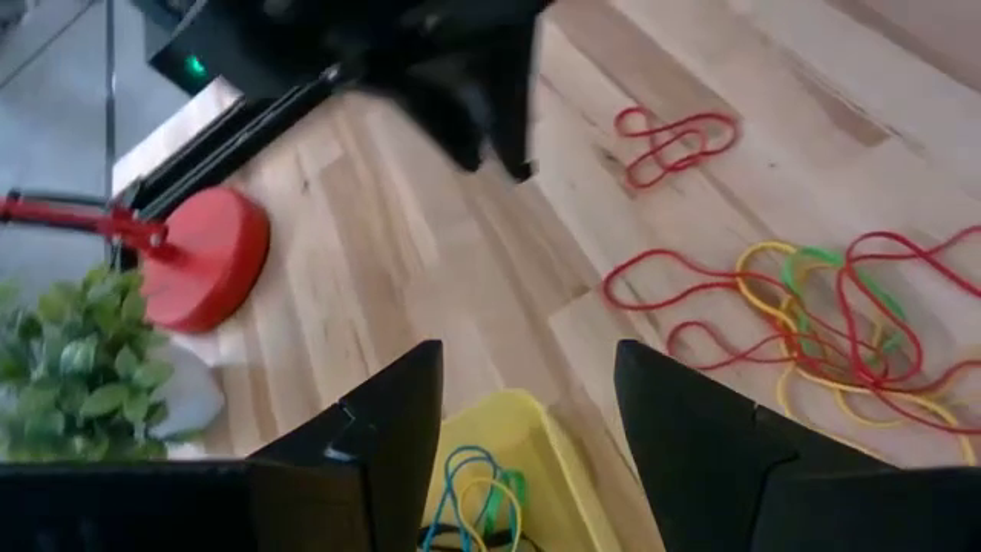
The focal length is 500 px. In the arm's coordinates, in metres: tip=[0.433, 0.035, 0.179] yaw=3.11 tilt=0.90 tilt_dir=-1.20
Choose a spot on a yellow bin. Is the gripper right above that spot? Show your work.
Yellow bin: pixel (509, 427)
Where the gripper would land: (671, 456)
Gap right in the image ≈ -0.083 m
Gap up in the image ≈ 0.017 m
Image right, in the arm's axes = (cos(yaw), sin(yaw)) = (cos(3.11), sin(3.11)) = (-1.000, 0.032)
Image up, in the arm's axes = (-sin(yaw), cos(yaw)) = (-0.032, -1.000)
Move = gap right · image right + gap up · image up = -0.083 · (-1.000, 0.032) + 0.017 · (-0.032, -1.000) = (0.082, -0.020) m
Goal = tip + move = (0.433, 0.035) + (0.082, -0.020) = (0.515, 0.015) m
Length of the move = √(0.082² + (-0.020)²) = 0.084 m
Lined up (within 0.02 m)? 0.084 ≥ 0.02, so no
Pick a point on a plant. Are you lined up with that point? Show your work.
Plant: pixel (83, 376)
Where the gripper would land: (671, 456)
Gap right in the image ≈ -0.329 m
Gap up in the image ≈ 0.049 m
Image right, in the arm's axes = (cos(yaw), sin(yaw)) = (cos(3.11), sin(3.11)) = (-1.000, 0.032)
Image up, in the arm's axes = (-sin(yaw), cos(yaw)) = (-0.032, -1.000)
Move = gap right · image right + gap up · image up = -0.329 · (-1.000, 0.032) + 0.049 · (-0.032, -1.000) = (0.327, -0.060) m
Goal = tip + move = (0.433, 0.035) + (0.327, -0.060) = (0.760, -0.025) m
Length of the move = √(0.327² + (-0.060)²) = 0.332 m
Lined up (within 0.02 m)? 0.332 ≥ 0.02, so no
